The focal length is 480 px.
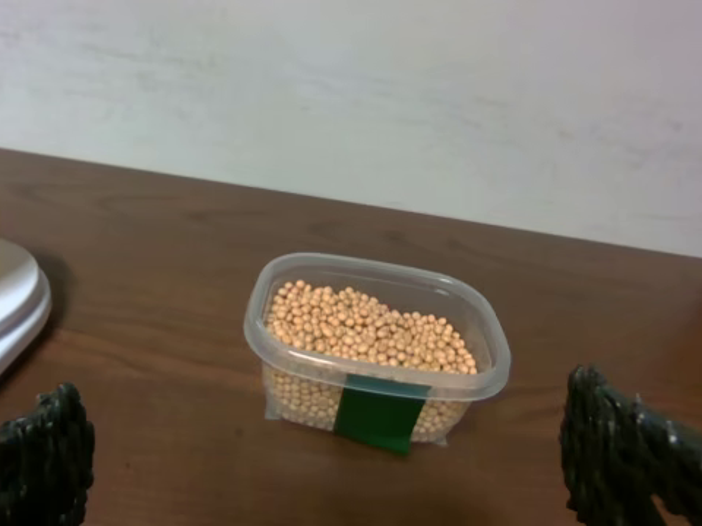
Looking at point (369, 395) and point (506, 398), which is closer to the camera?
point (369, 395)

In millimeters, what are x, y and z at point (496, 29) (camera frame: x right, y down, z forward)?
(160, -258, 533)

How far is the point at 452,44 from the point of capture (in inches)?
21.20

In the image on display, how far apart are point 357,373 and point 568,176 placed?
49.1 cm

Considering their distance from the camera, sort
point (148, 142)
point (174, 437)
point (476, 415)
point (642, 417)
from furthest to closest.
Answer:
point (148, 142)
point (476, 415)
point (174, 437)
point (642, 417)

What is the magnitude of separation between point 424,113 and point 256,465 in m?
0.448

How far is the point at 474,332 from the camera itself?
0.329 metres

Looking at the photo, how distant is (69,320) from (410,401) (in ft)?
0.849

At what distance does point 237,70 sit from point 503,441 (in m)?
0.469

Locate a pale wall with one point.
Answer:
(363, 88)

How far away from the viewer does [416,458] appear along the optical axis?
297mm

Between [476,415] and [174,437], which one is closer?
[174,437]

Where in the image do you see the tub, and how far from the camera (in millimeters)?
(364, 345), 296 millimeters

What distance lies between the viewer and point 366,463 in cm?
28.6

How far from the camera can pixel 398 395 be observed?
25.7cm

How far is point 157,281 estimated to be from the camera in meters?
0.403

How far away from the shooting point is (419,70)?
55.1 cm

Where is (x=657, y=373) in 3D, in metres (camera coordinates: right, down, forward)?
(0.265, 0.096, 0.431)

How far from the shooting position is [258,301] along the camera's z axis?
0.933 ft
